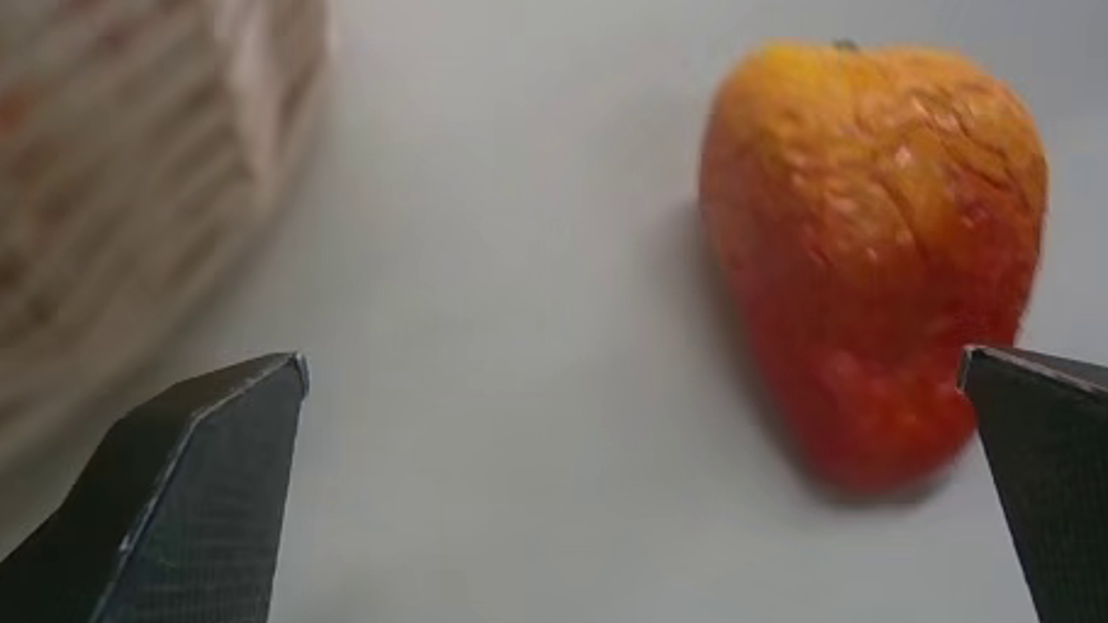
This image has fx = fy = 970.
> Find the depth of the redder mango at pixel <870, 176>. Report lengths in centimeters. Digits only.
14.2
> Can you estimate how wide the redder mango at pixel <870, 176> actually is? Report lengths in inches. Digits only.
1.9
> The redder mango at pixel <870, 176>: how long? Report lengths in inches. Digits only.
2.8
